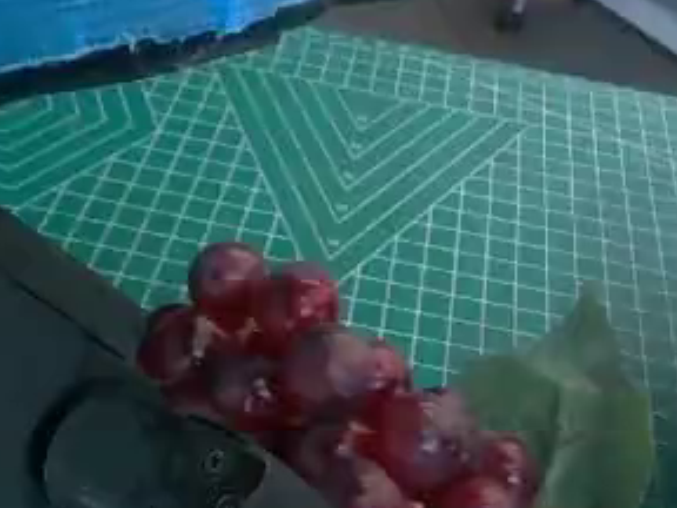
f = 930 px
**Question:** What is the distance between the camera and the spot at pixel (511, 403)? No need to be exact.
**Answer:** 10 in.

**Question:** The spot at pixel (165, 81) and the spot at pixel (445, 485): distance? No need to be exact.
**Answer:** 8 in.

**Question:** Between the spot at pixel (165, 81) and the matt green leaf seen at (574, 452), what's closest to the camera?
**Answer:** The matt green leaf seen at (574, 452).

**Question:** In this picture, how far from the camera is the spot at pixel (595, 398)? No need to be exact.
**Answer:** 10 in.

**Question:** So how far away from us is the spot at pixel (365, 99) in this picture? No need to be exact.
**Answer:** 14 in.

